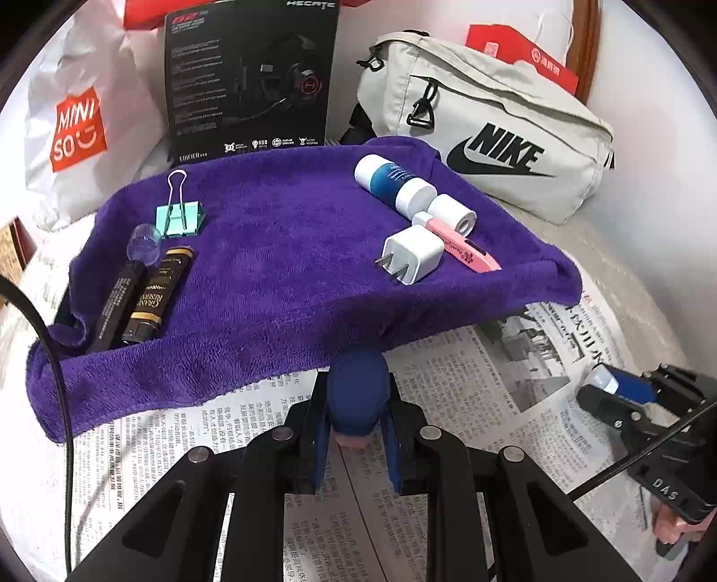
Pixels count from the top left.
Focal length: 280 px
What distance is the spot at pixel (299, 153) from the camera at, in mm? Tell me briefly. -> From where the picture was taken, the spot at pixel (299, 153) is about 233mm away.
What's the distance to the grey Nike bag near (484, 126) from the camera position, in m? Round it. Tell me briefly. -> The grey Nike bag near (484, 126) is at a depth of 0.23m.
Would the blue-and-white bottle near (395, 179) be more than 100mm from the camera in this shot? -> Yes.
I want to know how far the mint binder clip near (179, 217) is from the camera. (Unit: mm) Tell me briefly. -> The distance between the lens and the mint binder clip near (179, 217) is 176mm.
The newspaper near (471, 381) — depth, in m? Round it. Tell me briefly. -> From the lens, the newspaper near (471, 381) is about 0.14m away.
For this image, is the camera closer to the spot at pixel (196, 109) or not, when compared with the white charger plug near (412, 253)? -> No.
